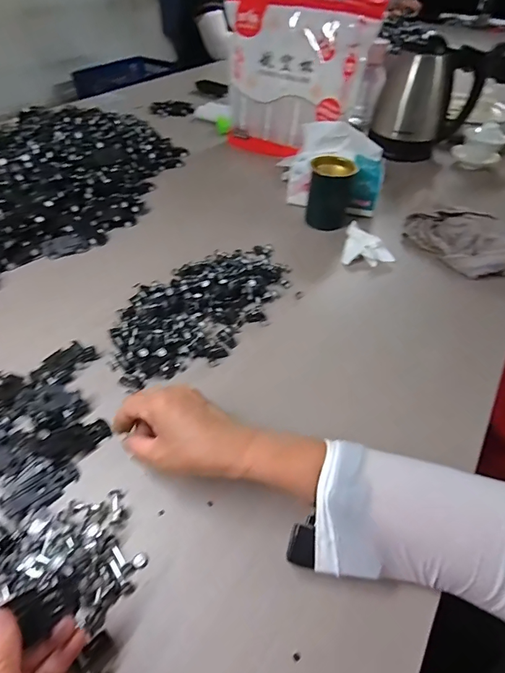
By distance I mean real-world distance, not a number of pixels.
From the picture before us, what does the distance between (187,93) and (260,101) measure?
46.5 centimetres

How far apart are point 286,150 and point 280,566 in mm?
765

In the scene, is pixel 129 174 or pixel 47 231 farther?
pixel 129 174

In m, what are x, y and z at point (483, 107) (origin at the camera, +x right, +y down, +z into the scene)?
(0.551, -0.547, 0.919)

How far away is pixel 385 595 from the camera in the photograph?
0.984ft

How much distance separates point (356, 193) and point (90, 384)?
527 mm

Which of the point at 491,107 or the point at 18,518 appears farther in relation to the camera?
the point at 491,107

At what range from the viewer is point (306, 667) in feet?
0.904

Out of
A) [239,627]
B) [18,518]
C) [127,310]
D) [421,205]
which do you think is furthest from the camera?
[421,205]

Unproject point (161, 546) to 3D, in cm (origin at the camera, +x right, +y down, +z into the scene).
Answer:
(-7.6, 17.7, 32.5)

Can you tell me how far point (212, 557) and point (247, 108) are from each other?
2.944ft

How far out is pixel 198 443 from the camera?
31.6 centimetres

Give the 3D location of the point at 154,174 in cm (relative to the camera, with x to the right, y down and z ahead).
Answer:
(-20.4, -33.8, 80.1)

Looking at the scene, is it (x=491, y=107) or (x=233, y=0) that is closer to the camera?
(x=233, y=0)

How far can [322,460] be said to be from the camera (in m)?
0.303

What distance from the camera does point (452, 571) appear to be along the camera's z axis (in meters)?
0.281

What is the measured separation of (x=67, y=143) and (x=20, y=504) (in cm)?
62.7

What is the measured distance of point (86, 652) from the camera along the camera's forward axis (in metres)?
0.269

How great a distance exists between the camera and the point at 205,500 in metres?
0.351

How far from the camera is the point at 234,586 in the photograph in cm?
30.4

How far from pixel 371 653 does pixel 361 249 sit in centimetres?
49.8

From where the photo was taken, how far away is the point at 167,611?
0.295 metres

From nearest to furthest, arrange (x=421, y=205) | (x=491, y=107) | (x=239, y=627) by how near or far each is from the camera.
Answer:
1. (x=239, y=627)
2. (x=421, y=205)
3. (x=491, y=107)
